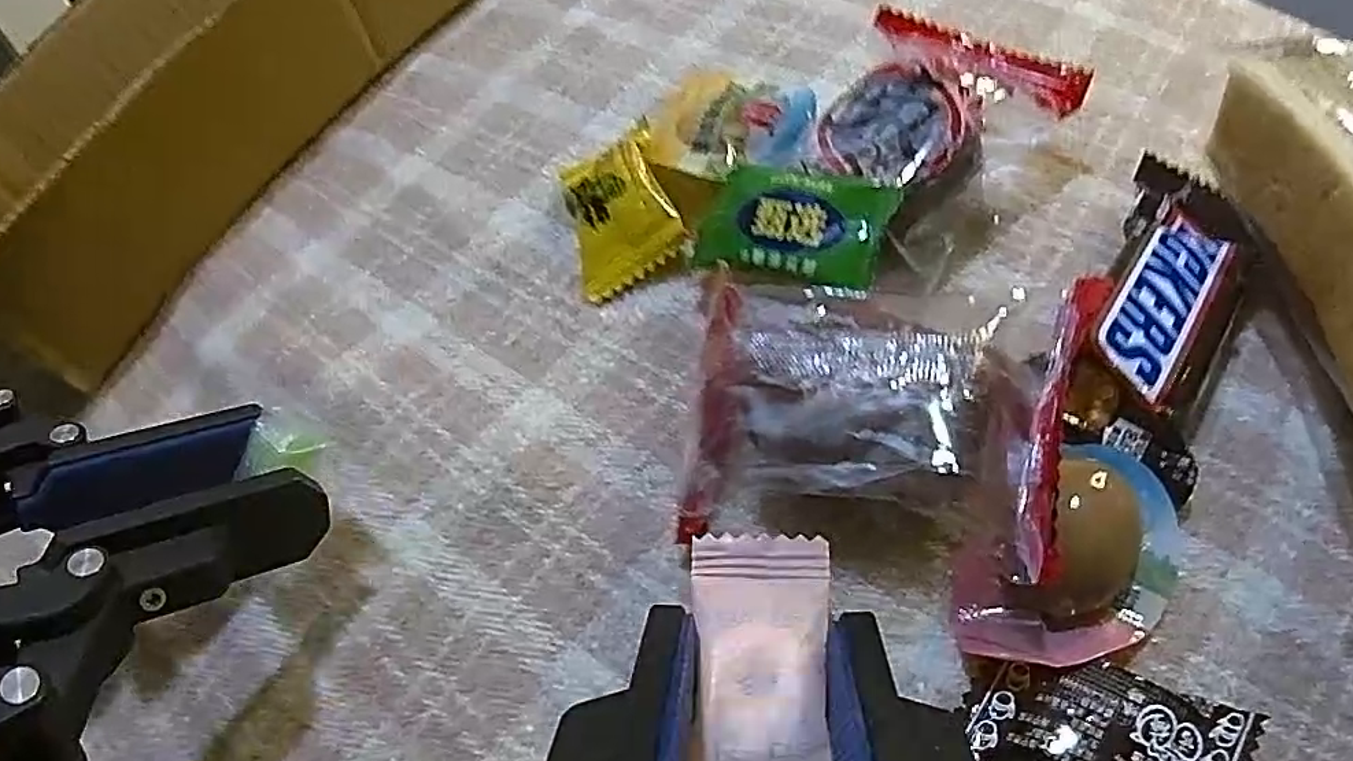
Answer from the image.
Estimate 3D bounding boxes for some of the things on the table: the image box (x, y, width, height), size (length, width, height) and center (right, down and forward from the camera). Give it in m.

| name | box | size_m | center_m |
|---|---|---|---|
| brown round lollipop | [1009, 455, 136, 174] | [0.026, 0.019, 0.016] | [0.070, 0.029, 0.131] |
| clear red snack package | [677, 270, 354, 270] | [0.058, 0.040, 0.031] | [0.031, 0.007, 0.147] |
| clear red snack package | [805, 7, 288, 282] | [0.071, 0.046, 0.030] | [0.061, -0.061, 0.184] |

